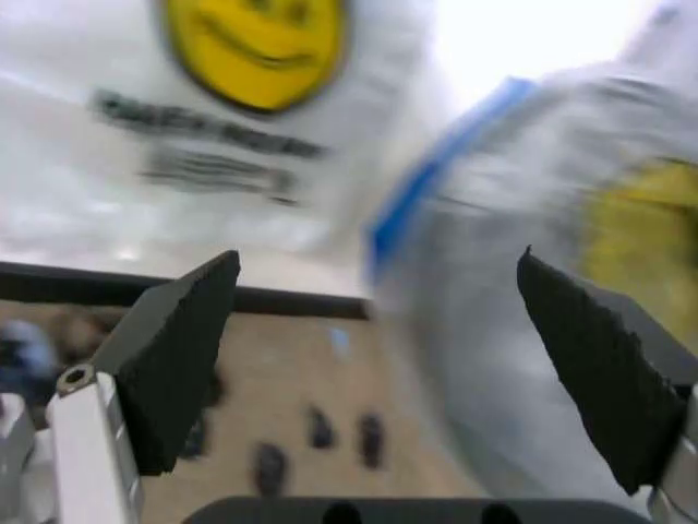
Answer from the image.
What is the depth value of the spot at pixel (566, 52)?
18.5 in.
